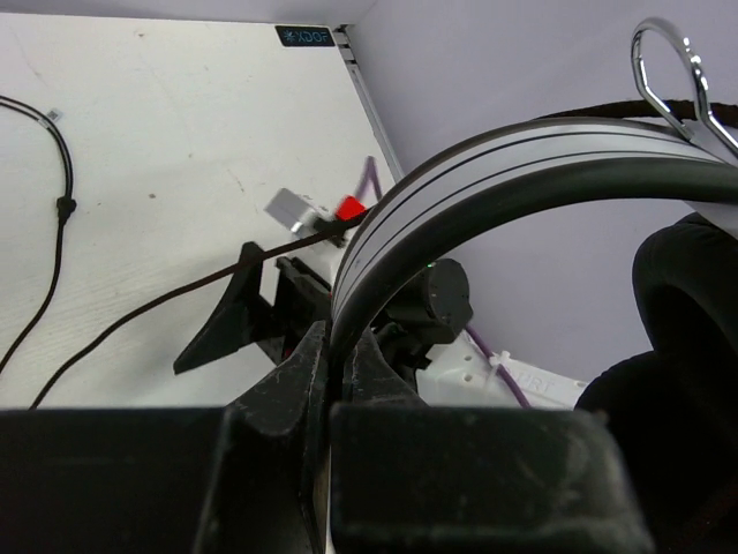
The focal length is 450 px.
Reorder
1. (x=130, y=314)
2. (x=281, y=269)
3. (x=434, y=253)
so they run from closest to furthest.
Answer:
(x=434, y=253), (x=281, y=269), (x=130, y=314)

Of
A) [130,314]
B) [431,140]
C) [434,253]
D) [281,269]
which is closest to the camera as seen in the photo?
[434,253]

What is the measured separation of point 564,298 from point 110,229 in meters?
0.637

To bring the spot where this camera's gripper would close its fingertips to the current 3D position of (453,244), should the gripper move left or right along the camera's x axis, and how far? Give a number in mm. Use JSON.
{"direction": "right", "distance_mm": 25}

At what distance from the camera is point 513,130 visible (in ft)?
0.341

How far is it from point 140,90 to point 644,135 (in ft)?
1.879

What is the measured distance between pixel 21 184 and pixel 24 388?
196 mm

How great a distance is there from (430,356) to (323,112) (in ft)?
1.486

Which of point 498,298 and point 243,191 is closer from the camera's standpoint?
point 243,191

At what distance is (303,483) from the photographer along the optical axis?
2.89 inches

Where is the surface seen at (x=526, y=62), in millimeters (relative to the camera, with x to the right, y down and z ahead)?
(232, -304, 626)

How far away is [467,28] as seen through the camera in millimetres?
662

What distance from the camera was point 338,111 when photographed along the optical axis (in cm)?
71.7

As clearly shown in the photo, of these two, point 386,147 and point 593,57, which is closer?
point 593,57

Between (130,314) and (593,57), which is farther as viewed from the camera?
(593,57)

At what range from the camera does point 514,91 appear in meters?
0.649

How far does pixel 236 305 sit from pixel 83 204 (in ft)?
0.760

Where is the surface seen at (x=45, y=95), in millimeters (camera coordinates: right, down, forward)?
(-327, -193, 465)

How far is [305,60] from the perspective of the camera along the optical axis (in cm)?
69.7

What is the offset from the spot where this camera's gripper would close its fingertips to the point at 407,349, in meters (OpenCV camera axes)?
(0.048, 0.044, 0.258)

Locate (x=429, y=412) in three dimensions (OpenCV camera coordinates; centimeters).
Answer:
(0.5, 1.0, 3.5)

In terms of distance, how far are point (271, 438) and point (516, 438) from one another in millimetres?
27

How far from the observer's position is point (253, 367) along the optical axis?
544mm

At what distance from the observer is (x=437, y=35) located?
2.286ft

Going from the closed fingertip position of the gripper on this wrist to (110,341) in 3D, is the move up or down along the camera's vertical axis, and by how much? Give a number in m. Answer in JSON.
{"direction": "down", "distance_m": 0.044}

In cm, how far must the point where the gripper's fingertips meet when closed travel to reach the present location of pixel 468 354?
28.2

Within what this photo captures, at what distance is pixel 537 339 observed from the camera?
2.520 feet
